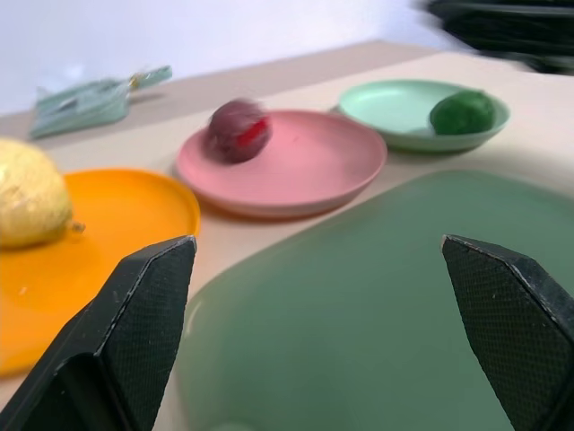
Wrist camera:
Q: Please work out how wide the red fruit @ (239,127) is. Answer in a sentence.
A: The red fruit @ (239,127) measures 6.3cm across.
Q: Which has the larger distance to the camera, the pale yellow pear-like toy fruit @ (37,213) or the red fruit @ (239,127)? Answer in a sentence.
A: From the camera's viewpoint, the farther of the pale yellow pear-like toy fruit @ (37,213) and the red fruit @ (239,127) is the red fruit.
